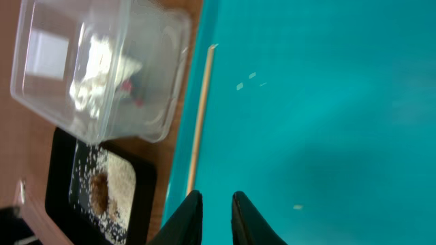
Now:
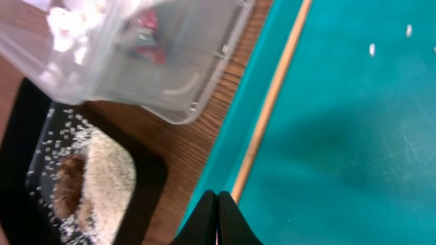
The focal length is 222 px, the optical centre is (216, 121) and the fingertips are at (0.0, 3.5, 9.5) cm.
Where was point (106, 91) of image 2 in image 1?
[113, 131]
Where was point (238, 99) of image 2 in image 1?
[182, 121]
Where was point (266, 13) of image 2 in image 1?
[189, 69]
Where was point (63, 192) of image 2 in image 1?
[96, 198]
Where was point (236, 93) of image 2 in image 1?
[181, 118]
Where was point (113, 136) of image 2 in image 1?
[121, 155]
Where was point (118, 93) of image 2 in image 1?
[119, 130]
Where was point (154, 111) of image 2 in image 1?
[142, 136]
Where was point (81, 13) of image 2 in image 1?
[89, 87]
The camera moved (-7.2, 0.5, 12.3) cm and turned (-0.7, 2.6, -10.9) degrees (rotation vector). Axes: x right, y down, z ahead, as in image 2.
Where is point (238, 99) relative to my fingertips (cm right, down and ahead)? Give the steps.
In image 1: (182, 121)
Lens distortion: small
Corrected for the turn = (182, 121) rotated by (0.7, -2.6, 10.9) degrees = (173, 111)
Parallax in x = 173 - 238 = -65 px
Pixels from centre = 173 - 216 = -43 px
Depth = (focal length · move right - pixels from centre · move ahead) / parallax = (222 · (-7.2) - (-43) · 12.3) / (-65) = (-1598.4 - (-528.9)) / (-65) = -1069.5 / (-65) = 16.5 cm
Right of the camera = (x - centre x) · depth / focal length = (238 - 216) · 16.5 / 222 = 1.6 cm
Down from the camera = (y - centre y) · depth / focal length = (99 - 121) · 16.5 / 222 = -1.6 cm
From the fingertips = (right, down, depth) - fingertips = (1.6, -1.6, 16.5) - (0.0, 3.5, 9.5) = (1.6, -5.1, 7.0) cm
Would the fingertips close on that exact spot? no
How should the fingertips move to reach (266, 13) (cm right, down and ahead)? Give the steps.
In image 1: (189, 69)
Lens distortion: small
Corrected for the turn = (189, 69) rotated by (0.7, -2.6, 10.9) degrees = (189, 61)
Parallax in x = 189 - 266 = -77 px
Pixels from centre = 189 - 216 = -27 px
Depth = (focal length · move right - pixels from centre · move ahead) / parallax = (222 · (-7.2) - (-27) · 12.3) / (-77) = (-1598.4 - (-332.1)) / (-77) = -1266.3 / (-77) = 16.4 cm
Right of the camera = (x - centre x) · depth / focal length = (266 - 216) · 16.4 / 222 = 3.7 cm
Down from the camera = (y - centre y) · depth / focal length = (13 - 121) · 16.4 / 222 = -8.0 cm
From the fingertips = (right, down, depth) - fingertips = (3.7, -8.0, 16.4) - (0.0, 3.5, 9.5) = (3.7, -11.5, 6.9) cm
Would the fingertips close on that exact spot? no
